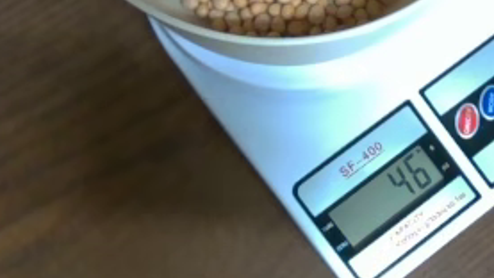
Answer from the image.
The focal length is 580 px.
Which half of the photo would a careless crop have to discard to lose the display, left or right?
Answer:
right
To make the centring error on the display worse, should the camera be rotated left or right?
Answer:
left
When the scale @ column 409, row 129 is dragged toward the photo's centre, which side of it trails, right or left?
Answer:
right
